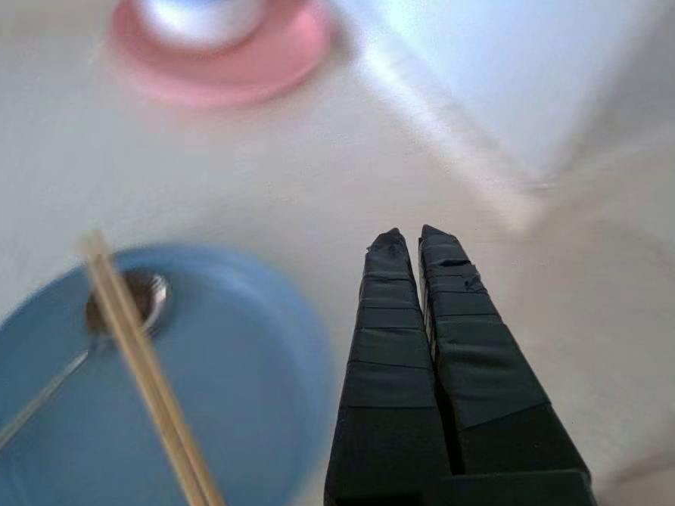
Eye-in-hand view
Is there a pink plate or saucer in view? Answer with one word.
Yes
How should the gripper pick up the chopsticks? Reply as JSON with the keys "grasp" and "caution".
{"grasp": "Close the jaws gently across both sticks near the middle so they stay together", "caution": "Lift slowly so the spoon beneath them is not dragged along"}
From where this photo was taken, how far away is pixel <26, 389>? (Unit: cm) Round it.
about 31 centimeters
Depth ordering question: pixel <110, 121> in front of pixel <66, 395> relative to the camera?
no
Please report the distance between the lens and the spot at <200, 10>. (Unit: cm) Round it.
about 47 centimeters
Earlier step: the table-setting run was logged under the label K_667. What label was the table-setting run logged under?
The table-setting run was logged under the label K_667.
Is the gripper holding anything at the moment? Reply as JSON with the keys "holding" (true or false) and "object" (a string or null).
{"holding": false, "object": null}
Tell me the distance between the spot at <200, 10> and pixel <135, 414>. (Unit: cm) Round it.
about 36 centimeters
